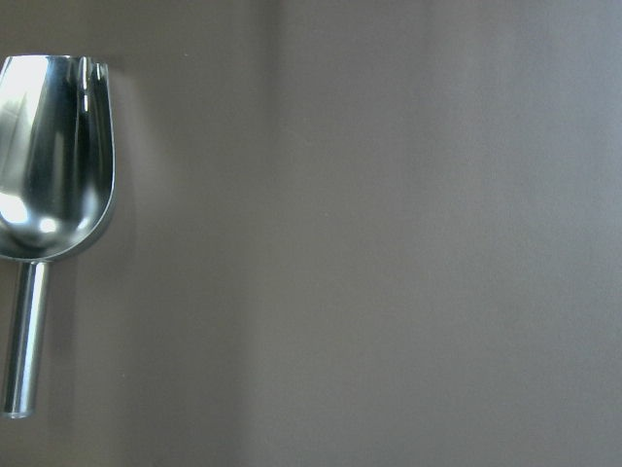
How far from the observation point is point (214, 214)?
32.1 cm

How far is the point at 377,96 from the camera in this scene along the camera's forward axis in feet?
1.044

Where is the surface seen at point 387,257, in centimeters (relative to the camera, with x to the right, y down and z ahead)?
(5.4, 1.8, 32.1)

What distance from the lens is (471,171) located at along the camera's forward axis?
31.9 centimetres

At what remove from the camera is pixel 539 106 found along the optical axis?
0.318 m

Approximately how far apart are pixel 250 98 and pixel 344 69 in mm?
70

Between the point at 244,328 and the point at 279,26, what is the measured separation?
216 mm

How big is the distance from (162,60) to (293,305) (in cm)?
19.7

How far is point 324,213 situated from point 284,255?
0.136 feet

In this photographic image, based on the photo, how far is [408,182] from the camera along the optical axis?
32.0 cm

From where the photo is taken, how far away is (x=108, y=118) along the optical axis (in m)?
0.313

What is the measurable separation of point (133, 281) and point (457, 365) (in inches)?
9.44

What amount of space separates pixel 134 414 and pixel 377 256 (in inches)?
8.25

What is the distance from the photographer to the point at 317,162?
12.60 inches

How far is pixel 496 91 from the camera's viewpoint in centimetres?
31.8

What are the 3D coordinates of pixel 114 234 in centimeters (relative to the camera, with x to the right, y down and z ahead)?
(-14.2, 0.2, 32.2)

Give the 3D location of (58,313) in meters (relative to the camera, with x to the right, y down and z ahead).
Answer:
(-0.183, 0.059, 0.323)

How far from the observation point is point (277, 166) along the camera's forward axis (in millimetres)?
320
